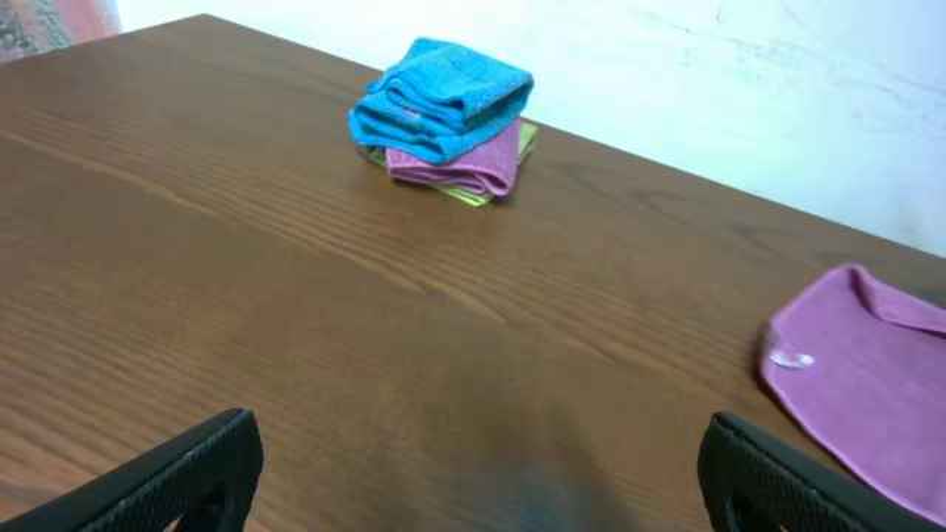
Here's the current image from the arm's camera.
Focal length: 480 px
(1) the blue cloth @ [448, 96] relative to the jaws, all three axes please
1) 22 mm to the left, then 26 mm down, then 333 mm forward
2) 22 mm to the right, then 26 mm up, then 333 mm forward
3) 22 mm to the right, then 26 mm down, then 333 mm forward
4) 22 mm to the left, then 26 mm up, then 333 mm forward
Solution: 4)
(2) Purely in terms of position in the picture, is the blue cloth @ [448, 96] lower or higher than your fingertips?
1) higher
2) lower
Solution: 1)
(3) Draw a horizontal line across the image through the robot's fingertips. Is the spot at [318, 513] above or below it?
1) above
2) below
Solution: 2)
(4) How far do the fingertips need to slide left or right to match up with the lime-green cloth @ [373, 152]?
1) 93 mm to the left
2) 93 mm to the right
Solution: 1)
